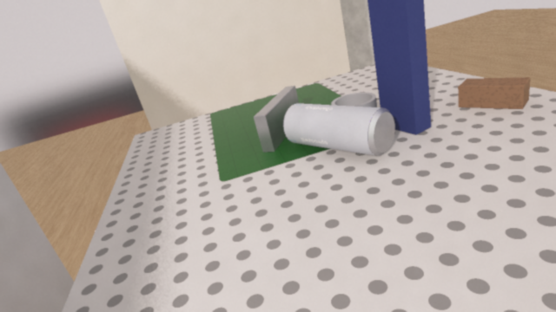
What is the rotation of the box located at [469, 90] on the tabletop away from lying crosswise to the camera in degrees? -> Approximately 42 deg
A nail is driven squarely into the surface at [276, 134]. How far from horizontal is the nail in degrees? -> Approximately 0 deg
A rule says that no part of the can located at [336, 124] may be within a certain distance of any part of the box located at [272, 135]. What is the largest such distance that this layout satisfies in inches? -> Approximately 0.6 inches
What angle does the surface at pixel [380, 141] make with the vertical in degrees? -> Approximately 0 deg
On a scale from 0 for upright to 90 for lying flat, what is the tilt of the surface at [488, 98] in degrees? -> Approximately 0 deg
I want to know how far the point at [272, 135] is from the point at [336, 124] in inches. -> Approximately 4.1 inches
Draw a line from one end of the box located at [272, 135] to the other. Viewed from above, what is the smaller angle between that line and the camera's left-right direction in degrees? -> Approximately 70 deg
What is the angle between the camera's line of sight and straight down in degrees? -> Approximately 66 deg
